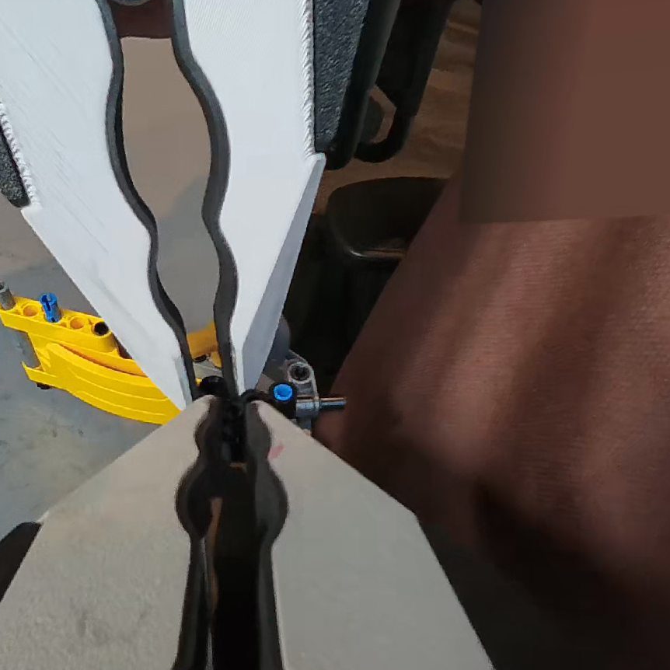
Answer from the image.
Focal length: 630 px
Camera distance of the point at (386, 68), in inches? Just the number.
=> 44.7
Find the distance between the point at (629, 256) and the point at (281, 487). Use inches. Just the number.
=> 3.9
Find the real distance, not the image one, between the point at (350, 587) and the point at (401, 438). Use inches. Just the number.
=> 4.9
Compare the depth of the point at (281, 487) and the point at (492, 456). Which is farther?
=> point at (492, 456)
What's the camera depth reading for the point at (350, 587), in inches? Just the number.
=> 3.1
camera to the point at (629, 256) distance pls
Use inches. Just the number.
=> 6.2
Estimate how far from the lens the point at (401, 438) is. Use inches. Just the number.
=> 8.0
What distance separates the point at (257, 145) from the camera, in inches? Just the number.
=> 5.4
